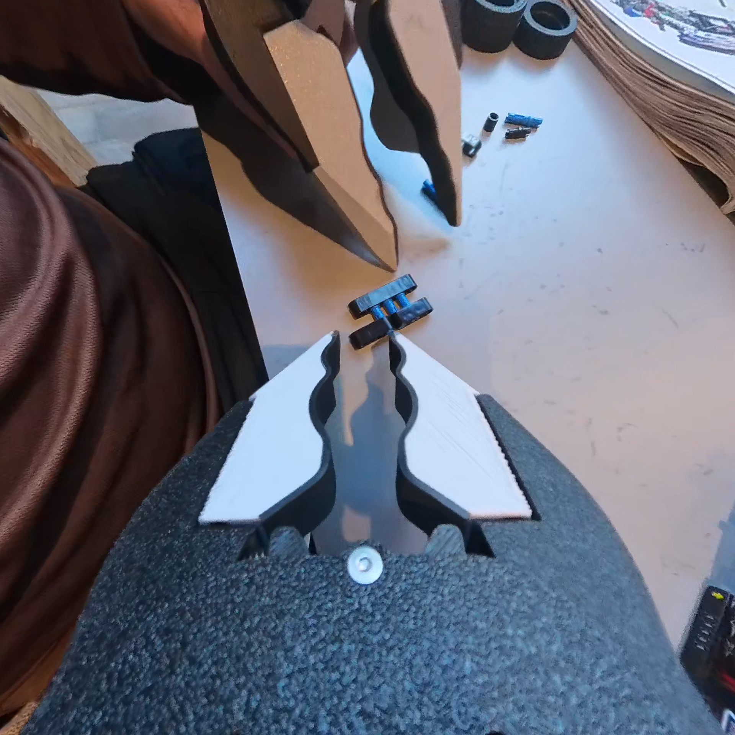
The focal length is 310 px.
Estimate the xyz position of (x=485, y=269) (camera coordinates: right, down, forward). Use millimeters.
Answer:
(69, -58, 181)

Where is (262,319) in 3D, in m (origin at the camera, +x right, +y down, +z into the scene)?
(-0.055, -0.025, 0.161)

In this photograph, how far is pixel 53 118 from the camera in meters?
0.682

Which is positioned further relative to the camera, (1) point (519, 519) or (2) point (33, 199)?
(2) point (33, 199)

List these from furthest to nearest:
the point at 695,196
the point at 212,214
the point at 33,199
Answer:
1. the point at 212,214
2. the point at 695,196
3. the point at 33,199

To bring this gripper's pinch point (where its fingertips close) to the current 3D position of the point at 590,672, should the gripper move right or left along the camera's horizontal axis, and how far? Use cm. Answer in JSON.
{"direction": "right", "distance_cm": 3.0}

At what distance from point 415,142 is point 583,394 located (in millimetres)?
161

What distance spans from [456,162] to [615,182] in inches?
5.41

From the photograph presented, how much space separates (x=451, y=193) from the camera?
0.527ft

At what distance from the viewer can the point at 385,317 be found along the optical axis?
0.524 ft

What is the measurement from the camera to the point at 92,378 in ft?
0.460

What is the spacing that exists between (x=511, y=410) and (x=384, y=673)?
0.141 metres

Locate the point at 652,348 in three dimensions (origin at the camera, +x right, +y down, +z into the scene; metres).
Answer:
(0.164, -0.011, 0.177)

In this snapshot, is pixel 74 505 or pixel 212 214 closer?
pixel 74 505

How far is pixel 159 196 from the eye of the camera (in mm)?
272

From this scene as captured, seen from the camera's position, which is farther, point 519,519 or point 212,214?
point 212,214

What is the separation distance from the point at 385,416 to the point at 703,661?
166 millimetres

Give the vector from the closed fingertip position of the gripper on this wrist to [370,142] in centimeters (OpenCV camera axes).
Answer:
(0.3, -13.1, 4.5)

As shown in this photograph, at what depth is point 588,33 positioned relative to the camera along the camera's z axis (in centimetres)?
23.2

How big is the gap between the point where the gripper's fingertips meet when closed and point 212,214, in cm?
21.8

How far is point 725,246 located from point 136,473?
0.381m

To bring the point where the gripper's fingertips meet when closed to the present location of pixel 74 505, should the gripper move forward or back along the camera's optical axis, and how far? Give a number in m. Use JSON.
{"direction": "back", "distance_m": 0.018}

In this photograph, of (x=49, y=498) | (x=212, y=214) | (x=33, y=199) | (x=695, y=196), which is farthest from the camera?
(x=212, y=214)

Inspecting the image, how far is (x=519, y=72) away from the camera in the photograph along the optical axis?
0.746 feet

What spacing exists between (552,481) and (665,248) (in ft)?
0.720

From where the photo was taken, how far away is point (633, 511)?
0.152 m

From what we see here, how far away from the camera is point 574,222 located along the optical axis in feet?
0.643
